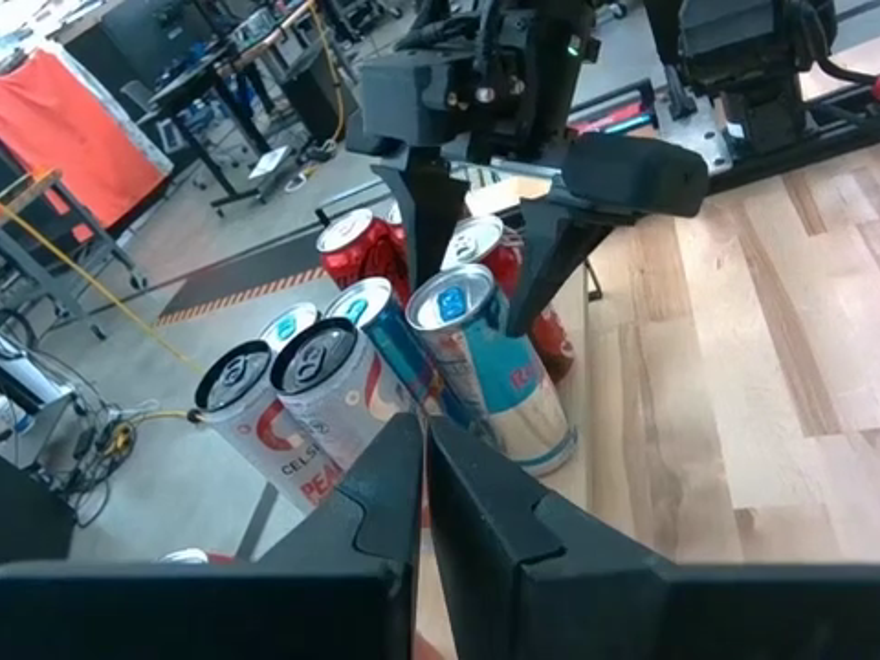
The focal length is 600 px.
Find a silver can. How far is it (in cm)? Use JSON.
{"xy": [340, 387], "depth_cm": 29.2}
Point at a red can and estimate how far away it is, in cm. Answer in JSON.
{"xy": [486, 244], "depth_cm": 36.2}
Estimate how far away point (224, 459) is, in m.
2.239
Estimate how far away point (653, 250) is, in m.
0.533
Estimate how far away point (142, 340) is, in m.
3.585
